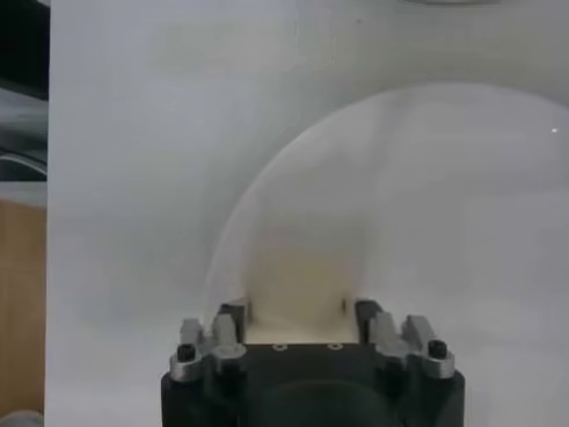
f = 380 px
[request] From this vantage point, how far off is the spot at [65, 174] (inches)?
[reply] 10.6 inches from the camera.
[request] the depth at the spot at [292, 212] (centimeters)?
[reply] Roughly 24.8 centimeters from the viewpoint.
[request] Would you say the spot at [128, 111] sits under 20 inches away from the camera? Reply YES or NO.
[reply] YES
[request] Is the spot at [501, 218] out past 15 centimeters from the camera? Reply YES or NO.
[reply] YES
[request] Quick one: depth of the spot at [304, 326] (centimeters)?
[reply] Its depth is about 26.0 centimeters.
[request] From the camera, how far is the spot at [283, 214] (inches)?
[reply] The depth is 9.8 inches.
